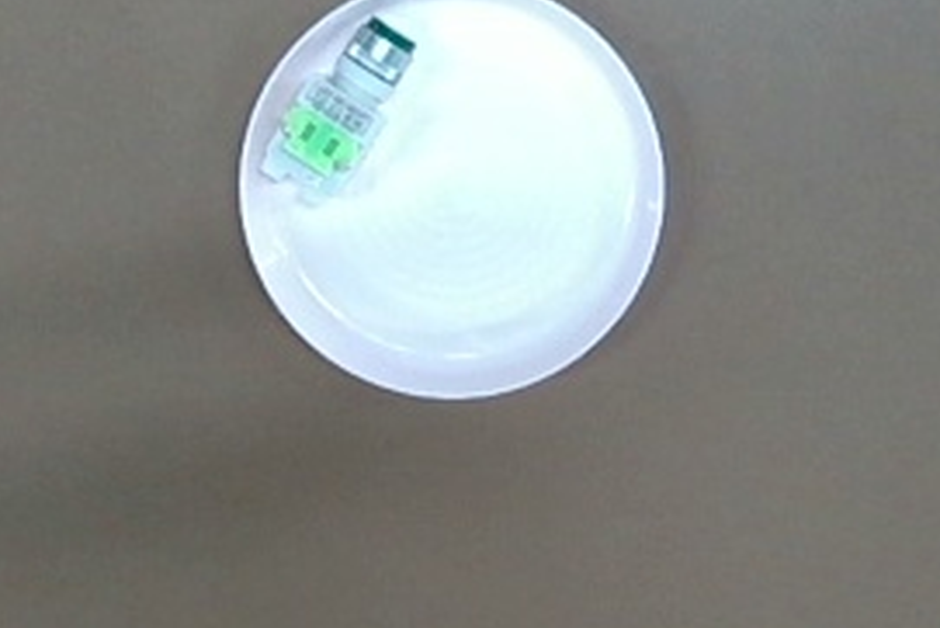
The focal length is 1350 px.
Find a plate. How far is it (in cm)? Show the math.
Location: (480, 248)
Endpoints: (241, 187), (664, 187)
Size in the image = 664 - 241 = 423 px
Real size ~ 18.5 cm
Distance = focal length * real size / size in the image = 1350 * 18.5 / 423 = 59.0 cm
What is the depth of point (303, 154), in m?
0.573
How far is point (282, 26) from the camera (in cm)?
60.0
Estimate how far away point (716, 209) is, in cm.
59.6
